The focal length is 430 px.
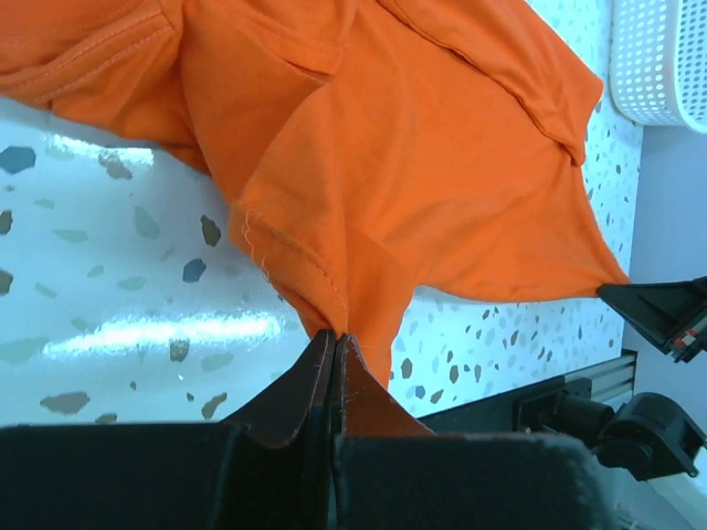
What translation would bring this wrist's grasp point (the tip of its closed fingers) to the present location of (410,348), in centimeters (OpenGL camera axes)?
(5.3, -4.7, -23.8)

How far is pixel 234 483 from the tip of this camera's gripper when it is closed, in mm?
112

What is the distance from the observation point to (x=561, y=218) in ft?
1.583

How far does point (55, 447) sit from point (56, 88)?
22.5 centimetres

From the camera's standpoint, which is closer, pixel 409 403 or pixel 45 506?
pixel 45 506

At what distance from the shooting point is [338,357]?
0.380 ft

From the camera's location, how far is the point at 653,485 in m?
0.457

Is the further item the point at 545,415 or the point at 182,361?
the point at 545,415

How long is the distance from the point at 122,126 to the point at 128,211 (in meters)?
0.044

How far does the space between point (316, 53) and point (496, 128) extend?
21.3 cm

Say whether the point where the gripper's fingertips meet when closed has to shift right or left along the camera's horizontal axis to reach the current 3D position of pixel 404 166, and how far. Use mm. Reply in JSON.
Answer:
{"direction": "right", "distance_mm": 43}

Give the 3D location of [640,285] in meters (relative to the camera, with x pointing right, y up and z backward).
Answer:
(0.285, -0.017, -0.434)

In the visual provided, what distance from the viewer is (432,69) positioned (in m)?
0.365

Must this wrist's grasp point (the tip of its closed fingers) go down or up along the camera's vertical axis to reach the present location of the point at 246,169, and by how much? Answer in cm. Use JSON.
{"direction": "up", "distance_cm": 8.0}

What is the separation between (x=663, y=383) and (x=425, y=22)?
707 mm

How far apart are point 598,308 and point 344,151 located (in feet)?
1.711

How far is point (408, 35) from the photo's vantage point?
1.136 feet

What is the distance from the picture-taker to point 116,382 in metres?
0.236

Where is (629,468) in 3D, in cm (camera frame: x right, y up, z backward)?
(28.9, -21.6, -45.9)

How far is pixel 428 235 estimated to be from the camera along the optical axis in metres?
0.361

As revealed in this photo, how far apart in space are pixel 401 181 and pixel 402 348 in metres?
0.144

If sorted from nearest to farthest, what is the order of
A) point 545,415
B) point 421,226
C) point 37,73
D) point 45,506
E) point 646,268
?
point 45,506 < point 37,73 < point 421,226 < point 545,415 < point 646,268

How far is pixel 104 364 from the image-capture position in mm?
232

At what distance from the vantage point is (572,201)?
493 millimetres

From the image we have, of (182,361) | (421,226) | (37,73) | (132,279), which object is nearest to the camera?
(37,73)

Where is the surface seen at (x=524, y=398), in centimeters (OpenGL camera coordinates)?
(19.5, -15.5, -51.2)

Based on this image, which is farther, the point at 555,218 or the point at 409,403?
the point at 555,218
